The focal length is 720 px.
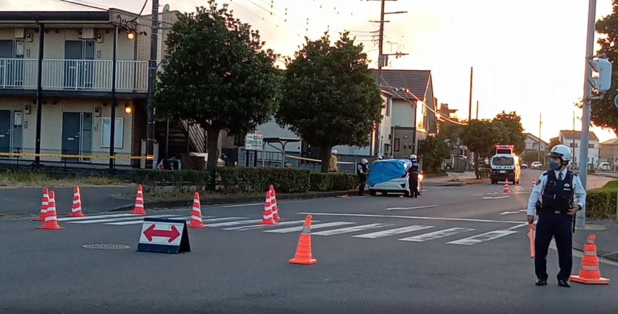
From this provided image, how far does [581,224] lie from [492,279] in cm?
850

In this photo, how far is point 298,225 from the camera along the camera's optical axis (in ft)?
58.2

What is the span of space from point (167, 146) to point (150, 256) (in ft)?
76.6

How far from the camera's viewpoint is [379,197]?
31.3 metres

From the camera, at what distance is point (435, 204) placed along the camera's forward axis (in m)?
27.7

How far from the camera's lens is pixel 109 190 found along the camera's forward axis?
24672 millimetres

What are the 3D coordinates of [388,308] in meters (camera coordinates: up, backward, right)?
(-1.68, -8.00, 0.88)

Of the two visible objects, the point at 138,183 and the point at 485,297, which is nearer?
the point at 485,297

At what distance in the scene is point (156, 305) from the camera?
784 centimetres

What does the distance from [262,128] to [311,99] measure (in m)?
19.1

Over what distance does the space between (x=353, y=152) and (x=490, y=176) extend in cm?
1195

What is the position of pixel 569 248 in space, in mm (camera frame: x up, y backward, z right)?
(-1218, -9633, 3480)

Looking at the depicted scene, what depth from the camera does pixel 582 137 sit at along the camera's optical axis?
17.9 metres

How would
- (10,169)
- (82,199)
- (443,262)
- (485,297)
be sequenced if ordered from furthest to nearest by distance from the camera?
(10,169)
(82,199)
(443,262)
(485,297)

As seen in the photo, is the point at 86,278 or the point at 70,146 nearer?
the point at 86,278

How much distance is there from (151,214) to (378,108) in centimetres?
1680

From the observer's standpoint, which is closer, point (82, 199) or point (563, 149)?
point (563, 149)

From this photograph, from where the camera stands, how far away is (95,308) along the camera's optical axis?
7.56m

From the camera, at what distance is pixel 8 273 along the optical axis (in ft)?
31.3

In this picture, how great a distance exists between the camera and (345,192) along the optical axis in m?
33.0

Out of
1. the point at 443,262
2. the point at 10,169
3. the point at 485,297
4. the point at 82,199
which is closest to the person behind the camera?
the point at 485,297

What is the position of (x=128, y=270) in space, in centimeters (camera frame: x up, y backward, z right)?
(-158, -1009, -253)

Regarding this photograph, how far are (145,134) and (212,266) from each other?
23191 millimetres
